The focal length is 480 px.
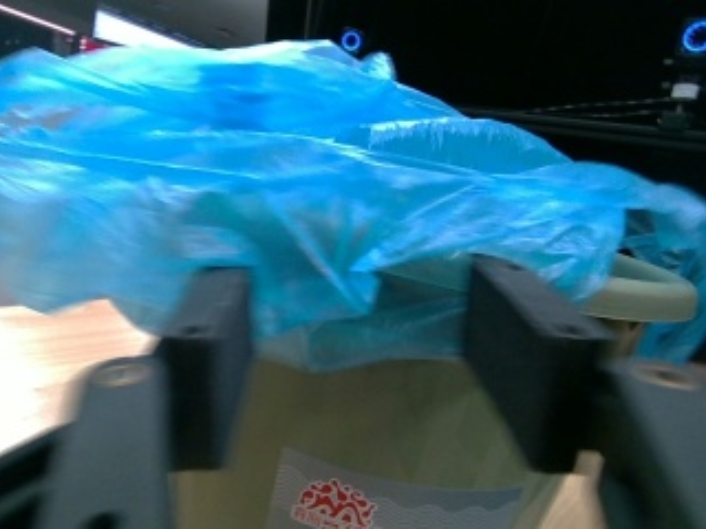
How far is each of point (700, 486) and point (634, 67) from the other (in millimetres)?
1317

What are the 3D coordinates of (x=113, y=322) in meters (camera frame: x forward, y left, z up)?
(0.490, 0.255, -0.062)

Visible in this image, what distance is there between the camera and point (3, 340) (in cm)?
39.9

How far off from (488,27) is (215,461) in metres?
1.467

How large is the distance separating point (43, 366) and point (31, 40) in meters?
1.835

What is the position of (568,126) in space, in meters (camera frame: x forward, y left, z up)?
(1.147, -0.496, 0.320)

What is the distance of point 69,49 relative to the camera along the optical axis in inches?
70.42

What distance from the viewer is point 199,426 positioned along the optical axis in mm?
72

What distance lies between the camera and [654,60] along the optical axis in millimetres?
1108

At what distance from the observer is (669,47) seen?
1.087m

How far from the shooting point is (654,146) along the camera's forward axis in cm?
105.1

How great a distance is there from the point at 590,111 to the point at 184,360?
51.80 inches

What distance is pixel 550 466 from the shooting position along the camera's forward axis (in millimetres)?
79

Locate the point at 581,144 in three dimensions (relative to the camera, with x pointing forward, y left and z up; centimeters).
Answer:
(115.8, -53.1, 28.1)

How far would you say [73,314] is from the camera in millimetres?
485

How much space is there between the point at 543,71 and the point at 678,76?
29.2 centimetres

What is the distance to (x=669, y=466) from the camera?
0.058 metres
